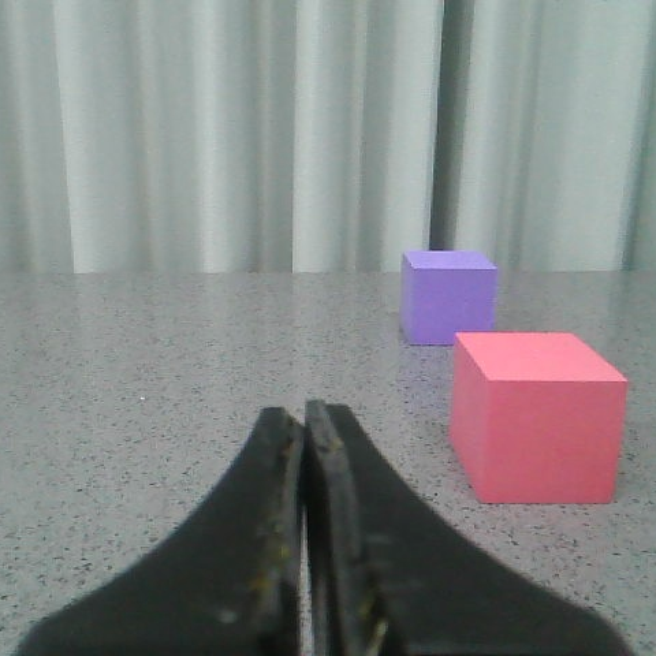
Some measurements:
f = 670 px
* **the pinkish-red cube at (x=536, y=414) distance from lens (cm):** 29
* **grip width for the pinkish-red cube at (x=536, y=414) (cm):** 8
